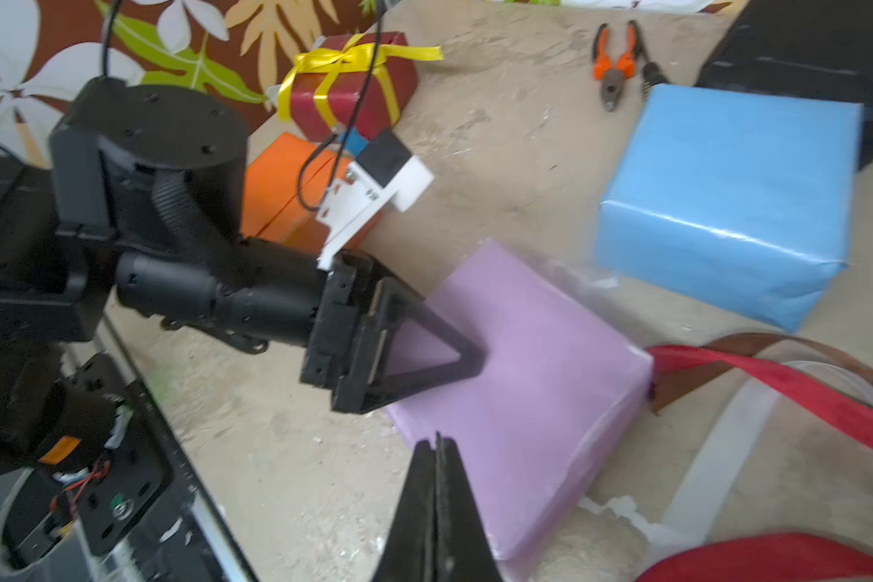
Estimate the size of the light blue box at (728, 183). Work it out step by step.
True size: about 15.0 cm
Edge pixels: (716, 305), (738, 92)
Size in pixels = sqrt((738 - 716)^2 + (305 - 92)^2) = 214 px
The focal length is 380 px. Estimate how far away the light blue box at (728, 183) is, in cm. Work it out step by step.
Distance = focal length * true size / size in pixels = 380 * 15.0 / 214 = 26.6 cm
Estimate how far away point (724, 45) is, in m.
0.34
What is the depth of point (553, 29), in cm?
55.4
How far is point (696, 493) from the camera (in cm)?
23.3
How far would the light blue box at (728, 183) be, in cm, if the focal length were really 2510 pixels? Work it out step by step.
Distance = focal length * true size / size in pixels = 2510 * 15.0 / 214 = 175.9 cm
